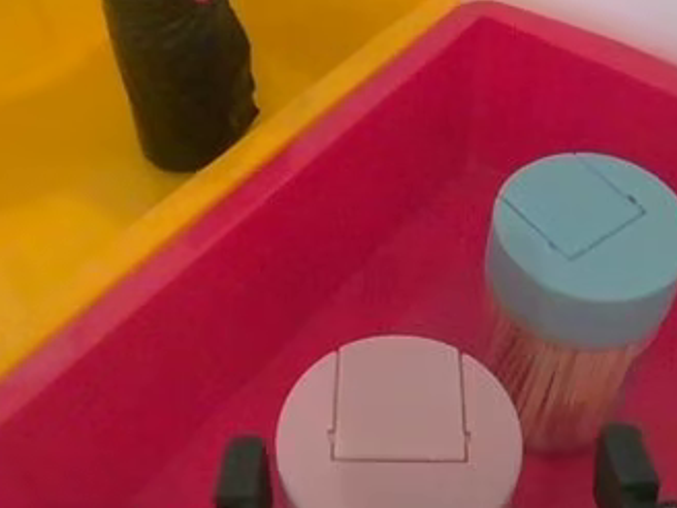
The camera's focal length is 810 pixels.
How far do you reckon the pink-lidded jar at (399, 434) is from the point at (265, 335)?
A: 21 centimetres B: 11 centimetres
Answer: B
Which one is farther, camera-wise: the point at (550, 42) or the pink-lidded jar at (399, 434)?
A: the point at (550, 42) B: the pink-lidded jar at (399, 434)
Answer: A
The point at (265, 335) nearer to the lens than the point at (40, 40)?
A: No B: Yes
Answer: B
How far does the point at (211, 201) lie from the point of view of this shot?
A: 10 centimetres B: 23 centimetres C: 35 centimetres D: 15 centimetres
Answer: B
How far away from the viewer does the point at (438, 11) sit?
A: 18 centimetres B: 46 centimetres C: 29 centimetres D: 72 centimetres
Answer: C
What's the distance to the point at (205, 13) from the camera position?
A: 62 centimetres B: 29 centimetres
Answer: B
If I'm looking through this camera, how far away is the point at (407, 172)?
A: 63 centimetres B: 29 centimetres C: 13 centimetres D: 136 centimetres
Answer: B
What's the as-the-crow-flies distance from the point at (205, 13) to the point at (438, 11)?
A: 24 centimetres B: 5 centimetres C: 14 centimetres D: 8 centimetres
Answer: D
